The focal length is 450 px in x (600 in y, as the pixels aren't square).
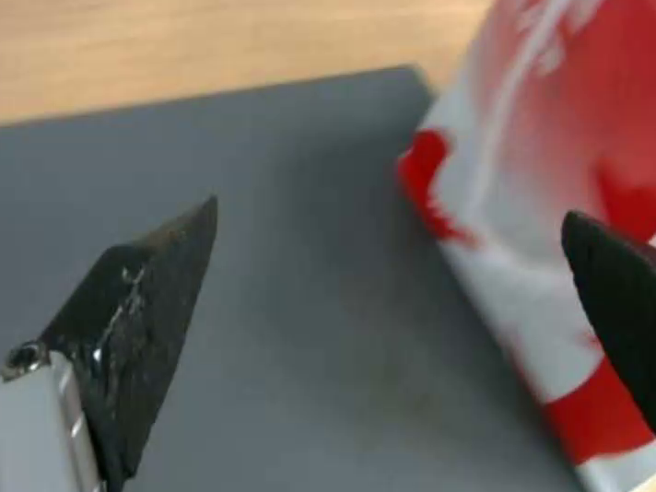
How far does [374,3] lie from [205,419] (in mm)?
467

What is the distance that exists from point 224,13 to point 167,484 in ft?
1.191

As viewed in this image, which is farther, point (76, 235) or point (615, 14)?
point (76, 235)

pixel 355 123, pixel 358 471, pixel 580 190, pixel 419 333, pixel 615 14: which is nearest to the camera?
pixel 615 14

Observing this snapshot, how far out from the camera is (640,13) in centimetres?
18.7

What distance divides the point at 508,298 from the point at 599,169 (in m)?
0.132

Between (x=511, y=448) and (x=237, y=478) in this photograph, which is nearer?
(x=237, y=478)

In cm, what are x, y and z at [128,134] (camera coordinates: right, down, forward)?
(-16.5, -7.0, 37.7)

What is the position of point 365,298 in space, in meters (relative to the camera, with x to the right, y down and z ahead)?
(0.033, 0.032, 0.376)

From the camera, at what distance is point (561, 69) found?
23.7 cm

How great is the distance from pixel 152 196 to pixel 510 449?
0.324 m

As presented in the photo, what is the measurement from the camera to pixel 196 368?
0.311 m

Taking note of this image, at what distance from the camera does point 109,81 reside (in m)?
0.396

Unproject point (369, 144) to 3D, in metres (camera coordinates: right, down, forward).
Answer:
(0.044, -0.080, 0.460)

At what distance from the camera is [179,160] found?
38.1 centimetres

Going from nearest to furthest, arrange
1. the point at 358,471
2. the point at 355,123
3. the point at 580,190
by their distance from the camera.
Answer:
the point at 580,190
the point at 358,471
the point at 355,123

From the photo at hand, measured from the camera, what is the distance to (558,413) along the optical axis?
0.341m

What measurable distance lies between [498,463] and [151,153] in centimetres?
33.8

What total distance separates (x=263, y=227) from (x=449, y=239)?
167 millimetres

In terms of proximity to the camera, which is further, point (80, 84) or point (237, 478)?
point (80, 84)

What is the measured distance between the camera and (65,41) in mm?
401

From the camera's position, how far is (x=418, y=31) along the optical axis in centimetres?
59.4

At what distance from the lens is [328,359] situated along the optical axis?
342mm
